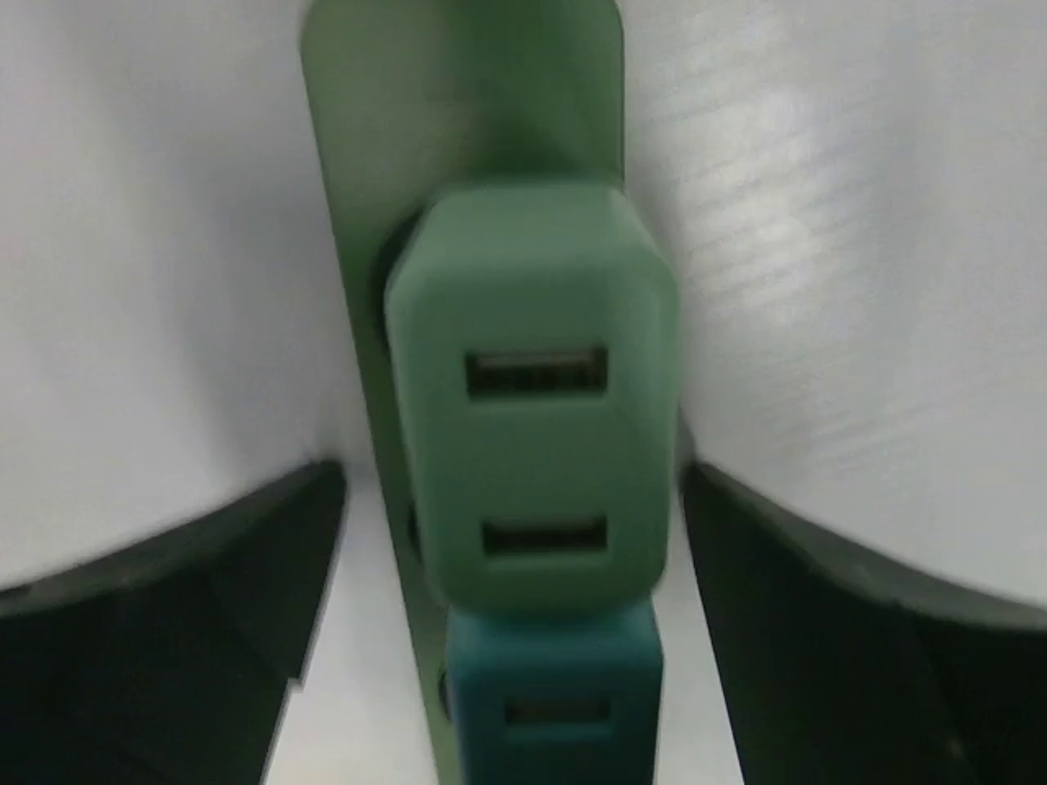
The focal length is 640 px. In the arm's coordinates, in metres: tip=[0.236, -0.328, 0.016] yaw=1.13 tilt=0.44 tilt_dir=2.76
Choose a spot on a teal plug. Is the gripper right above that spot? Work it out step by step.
Teal plug: pixel (548, 704)
Spot straight below the gripper: (510, 468)
Offset right in the picture ≈ 0.009 m
Offset up in the picture ≈ 0.013 m, ignoring height (the point only appears below the landing spot because of the viewpoint)
Picture right, in the arm's axes = (cos(yaw), sin(yaw)) = (cos(1.13), sin(1.13)) = (0.427, 0.904)
Picture up, in the arm's axes = (-sin(yaw), cos(yaw)) = (-0.904, 0.427)
Move = offset right * picture right + offset up * picture up = 0.009 * (0.427, 0.904) + 0.013 * (-0.904, 0.427) = (-0.008, 0.014) m
New position = tip + move = (0.236, -0.328) + (-0.008, 0.014) = (0.228, -0.314) m
Length of the move = sqrt((-0.008)^2 + 0.014^2) = 0.016 m
Lined up (within 0.02 m)? 0.016 < 0.02, so yes
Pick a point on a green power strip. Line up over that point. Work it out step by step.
Green power strip: pixel (467, 98)
Spot straight below the gripper: (510, 468)
Offset right in the picture ≈ -0.004 m
Offset up in the picture ≈ 0.078 m
Picture right, in the arm's axes = (cos(yaw), sin(yaw)) = (cos(1.13), sin(1.13)) = (0.427, 0.904)
Picture up, in the arm's axes = (-sin(yaw), cos(yaw)) = (-0.904, 0.427)
Move = offset right * picture right + offset up * picture up = -0.004 * (0.427, 0.904) + 0.078 * (-0.904, 0.427) = (-0.072, 0.030) m
New position = tip + move = (0.236, -0.328) + (-0.072, 0.030) = (0.164, -0.298) m
Length of the move = sqrt((-0.072)^2 + 0.030^2) = 0.078 m
Already lined up (within 0.02 m)? 0.078 >= 0.02, so no
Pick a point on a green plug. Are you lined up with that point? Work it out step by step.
Green plug: pixel (532, 393)
Spot straight below the gripper: (510, 468)
Offset right in the picture ≈ 0.008 m
Offset up in the picture ≈ 0.053 m
Picture right, in the arm's axes = (cos(yaw), sin(yaw)) = (cos(1.13), sin(1.13)) = (0.427, 0.904)
Picture up, in the arm's axes = (-sin(yaw), cos(yaw)) = (-0.904, 0.427)
Move = offset right * picture right + offset up * picture up = 0.008 * (0.427, 0.904) + 0.053 * (-0.904, 0.427) = (-0.044, 0.030) m
New position = tip + move = (0.236, -0.328) + (-0.044, 0.030) = (0.192, -0.298) m
Length of the move = sqrt((-0.044)^2 + 0.030^2) = 0.053 m
Lined up (within 0.02 m)? 0.053 >= 0.02, so no
